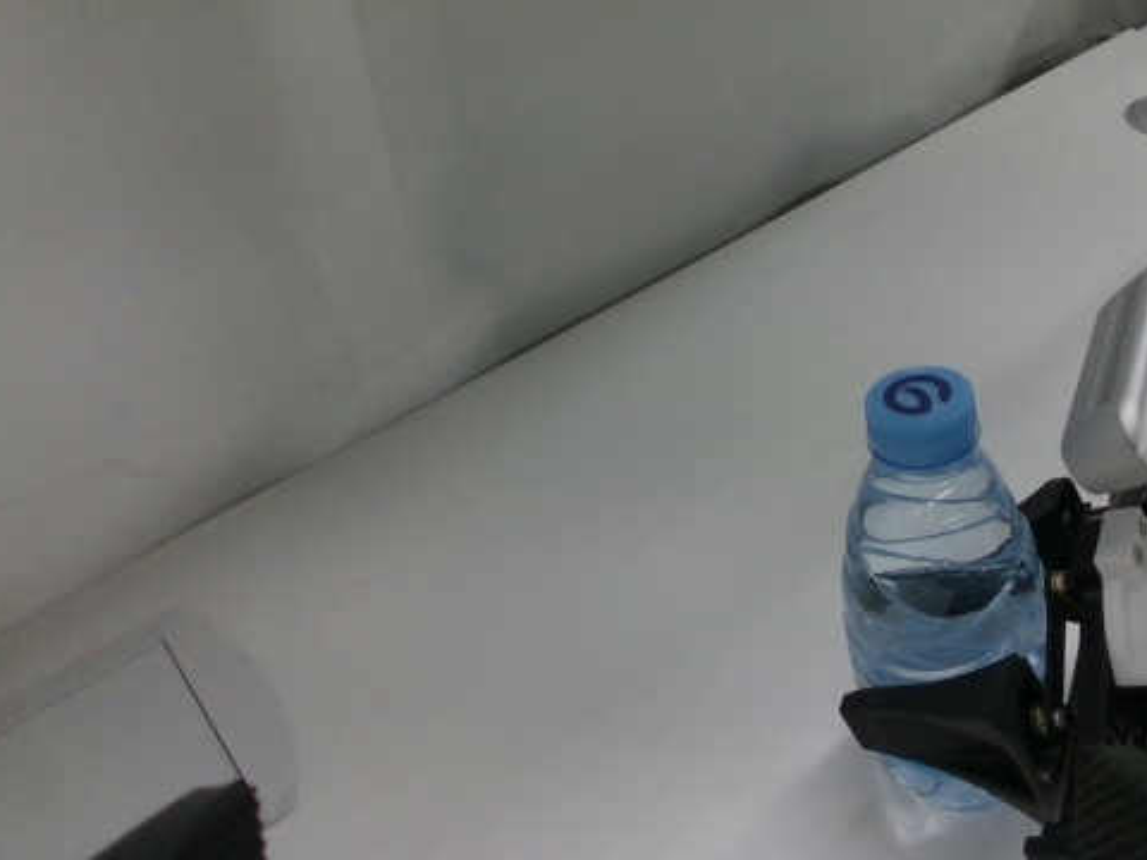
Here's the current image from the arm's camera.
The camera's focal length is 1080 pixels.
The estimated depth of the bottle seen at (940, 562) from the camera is 0.303 meters.
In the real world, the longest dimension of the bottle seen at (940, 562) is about 0.093 meters.
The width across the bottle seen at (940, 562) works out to 0.051 meters.
